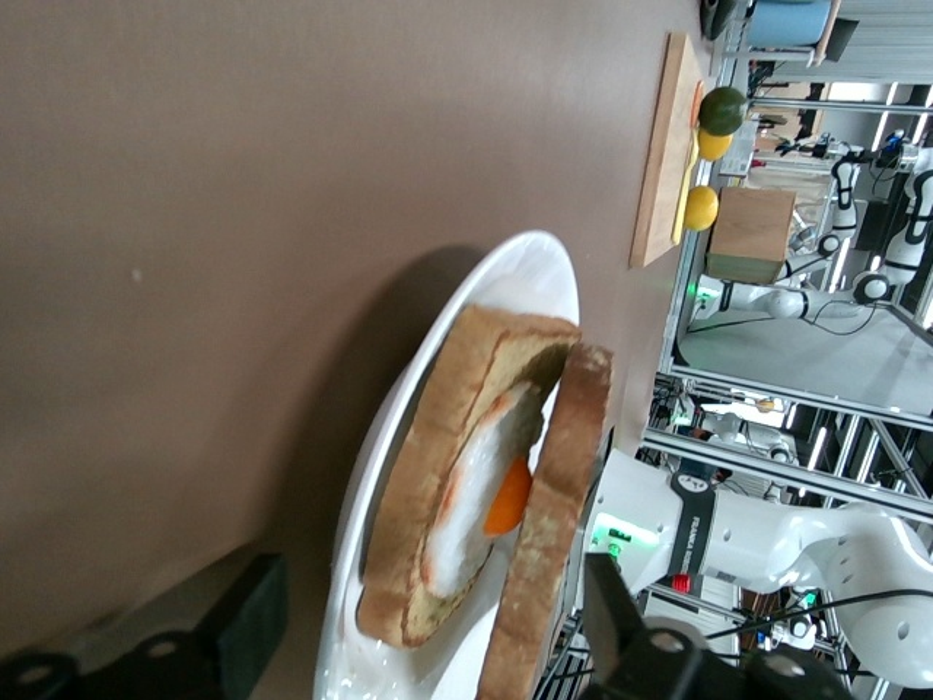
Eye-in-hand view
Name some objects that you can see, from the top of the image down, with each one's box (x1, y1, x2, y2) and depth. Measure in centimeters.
- wooden cutting board: [630, 34, 704, 267], 61.5 cm
- green avocado: [698, 86, 746, 136], 77.8 cm
- yellow lemon: [698, 128, 733, 162], 85.7 cm
- yellow lemon: [684, 185, 719, 230], 95.2 cm
- cardboard box: [707, 188, 796, 284], 259.2 cm
- white plate: [313, 232, 579, 700], 22.3 cm
- bread slice: [357, 306, 580, 648], 17.6 cm
- bread slice: [477, 344, 612, 700], 20.4 cm
- fried egg: [421, 382, 544, 598], 20.6 cm

